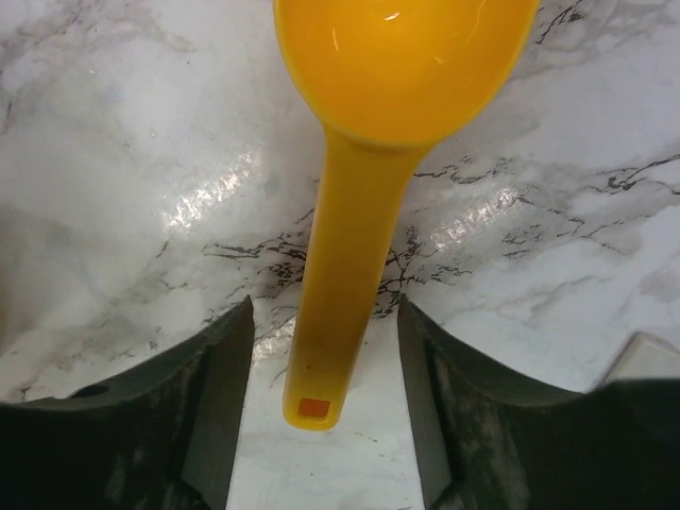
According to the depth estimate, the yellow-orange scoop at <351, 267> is 0.118 m from the camera.
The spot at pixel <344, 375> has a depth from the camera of 0.139 m.
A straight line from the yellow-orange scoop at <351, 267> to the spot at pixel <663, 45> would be 0.121 m long.
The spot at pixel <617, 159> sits 0.142 m from the camera.
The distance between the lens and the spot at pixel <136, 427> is 0.062 m.
